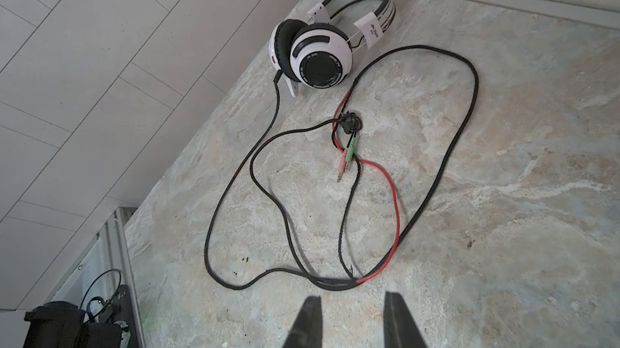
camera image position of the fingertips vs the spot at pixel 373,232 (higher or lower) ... lower
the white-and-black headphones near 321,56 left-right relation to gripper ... left
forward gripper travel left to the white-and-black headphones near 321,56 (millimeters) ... 406
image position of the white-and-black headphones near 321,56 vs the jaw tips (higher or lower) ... higher
